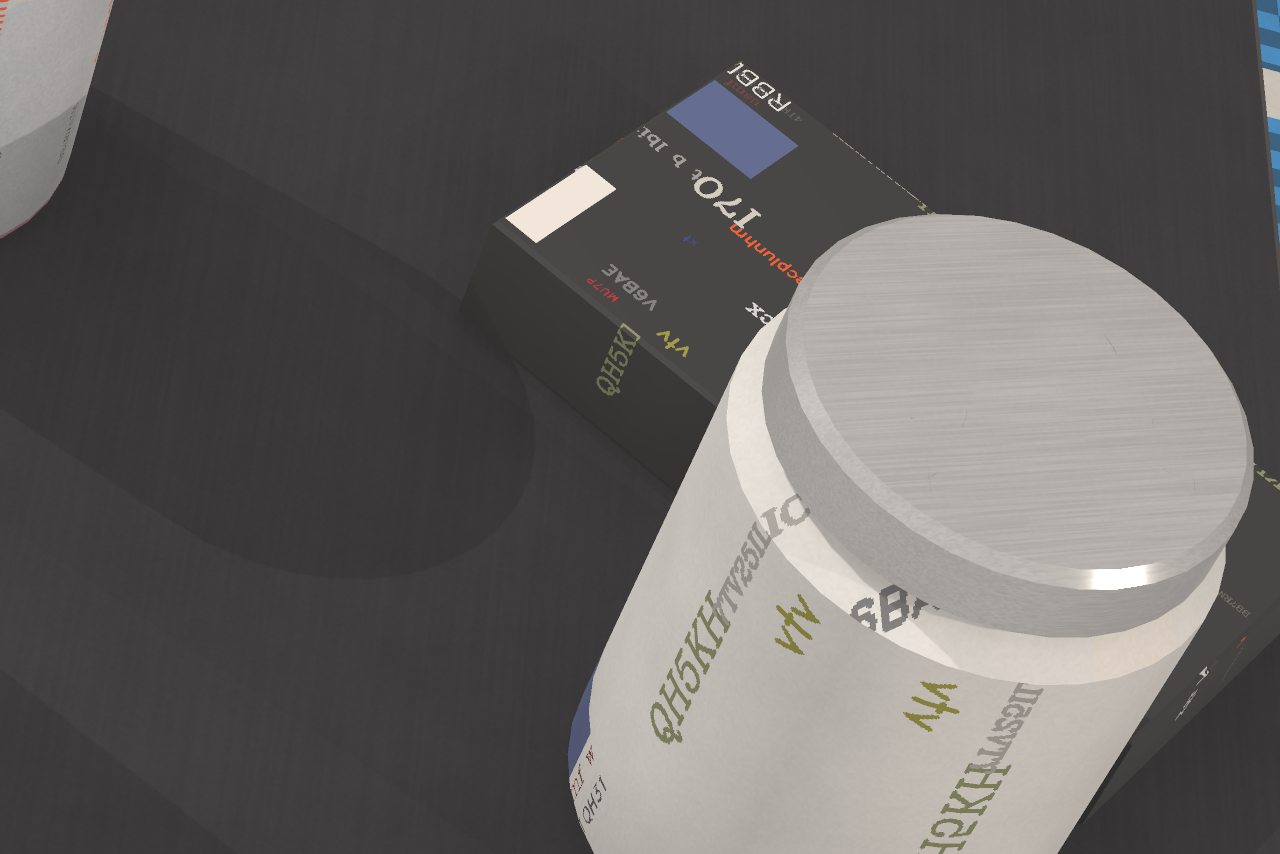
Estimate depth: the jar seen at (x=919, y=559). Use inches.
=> roughly 22.5 inches
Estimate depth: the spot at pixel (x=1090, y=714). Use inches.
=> roughly 23.4 inches
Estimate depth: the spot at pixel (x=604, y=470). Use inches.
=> roughly 28.0 inches
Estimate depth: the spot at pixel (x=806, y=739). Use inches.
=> roughly 23.6 inches
